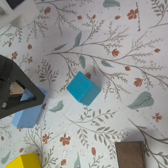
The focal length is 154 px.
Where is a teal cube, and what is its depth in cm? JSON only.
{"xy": [83, 89], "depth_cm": 19.9}
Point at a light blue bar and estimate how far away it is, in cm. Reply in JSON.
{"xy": [29, 113], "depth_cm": 22.6}
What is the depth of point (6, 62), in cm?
14.8
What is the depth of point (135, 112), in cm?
19.9
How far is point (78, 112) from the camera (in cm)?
22.8
